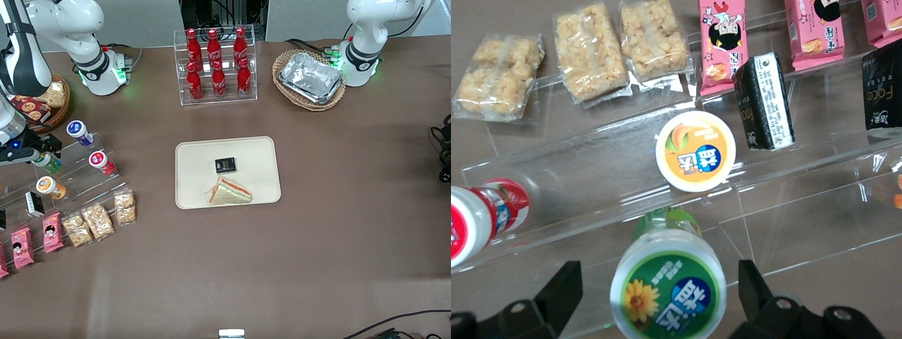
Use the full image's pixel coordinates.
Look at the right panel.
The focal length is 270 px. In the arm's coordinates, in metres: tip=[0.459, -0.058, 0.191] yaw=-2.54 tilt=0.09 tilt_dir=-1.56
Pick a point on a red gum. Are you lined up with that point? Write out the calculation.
Red gum: at (479, 216)
Going straight down, the gripper lands at: (662, 263)
Gap right in the image ≈ -0.124 m
Gap up in the image ≈ 0.024 m
Image right, in the arm's axes = (cos(yaw), sin(yaw)) = (cos(-2.54), sin(-2.54)) = (-0.824, -0.566)
Image up, in the arm's axes = (-sin(yaw), cos(yaw)) = (0.566, -0.824)
Move = gap right × image right + gap up × image up = -0.124 × (-0.824, -0.566) + 0.024 × (0.566, -0.824) = (0.116, 0.050) m
New position = tip + move = (0.459, -0.058) + (0.116, 0.050) = (0.575, -0.008) m
Length of the move = √(0.116² + 0.050²) = 0.126 m
Lined up (within 0.02 m)? 0.126 ≥ 0.02, so no
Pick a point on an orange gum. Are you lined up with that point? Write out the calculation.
Orange gum: at (695, 152)
Going straight down, the gripper lands at: (662, 263)
Gap right in the image ≈ 0.024 m
Gap up in the image ≈ 0.063 m
Image right, in the arm's axes = (cos(yaw), sin(yaw)) = (cos(-2.54), sin(-2.54)) = (-0.824, -0.566)
Image up, in the arm's axes = (-sin(yaw), cos(yaw)) = (0.566, -0.824)
Move = gap right × image right + gap up × image up = 0.024 × (-0.824, -0.566) + 0.063 × (0.566, -0.824) = (0.016, -0.065) m
New position = tip + move = (0.459, -0.058) + (0.016, -0.065) = (0.475, -0.123) m
Length of the move = √(0.016² + (-0.065)²) = 0.067 m
Lined up (within 0.02 m)? 0.067 ≥ 0.02, so no
